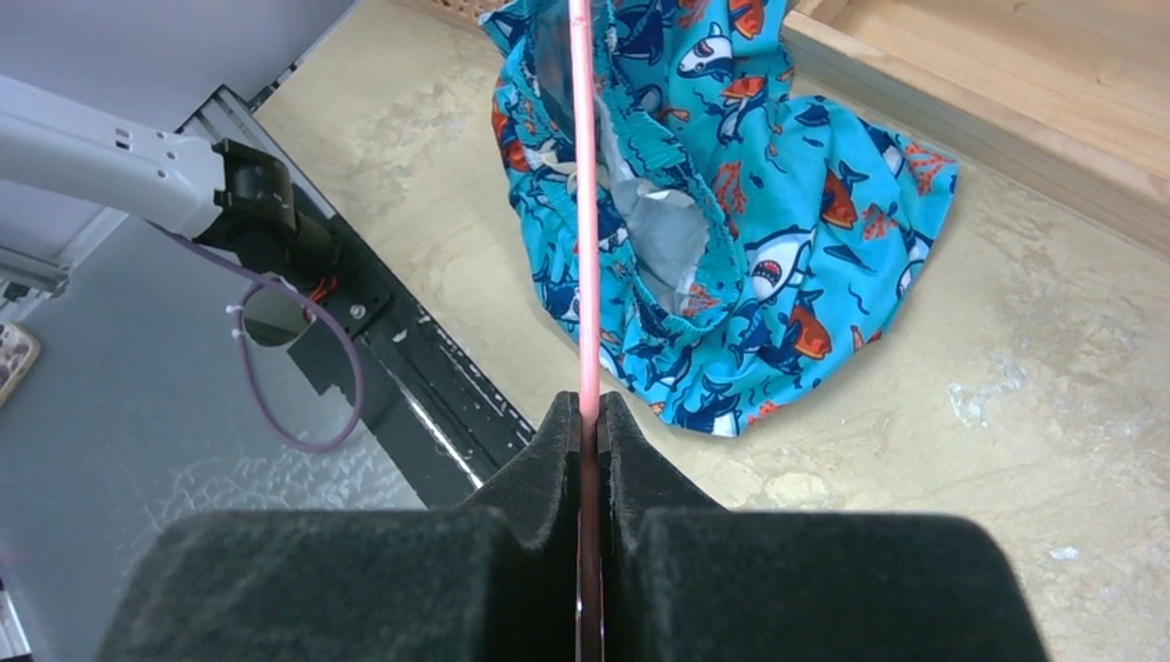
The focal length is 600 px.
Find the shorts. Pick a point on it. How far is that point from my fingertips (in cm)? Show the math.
Where the fingertips would meet: at (589, 402), depth ≈ 15.0 cm
Shorts: at (745, 248), depth ≈ 46.4 cm
Forward = object depth - fingertip depth = 46.4 - 15.0 = 31.4 cm
Right of the fingertips ≈ 11.7 cm
Down from the fingertips ≈ -8.6 cm
Straight-line distance = sqrt(forward^2 + right^2 + down^2) = sqrt(31.4^2 + 11.7^2 + (-8.6)^2) = 34.6 cm
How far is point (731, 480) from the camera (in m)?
0.460
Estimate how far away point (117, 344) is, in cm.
65.2
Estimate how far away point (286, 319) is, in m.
0.598
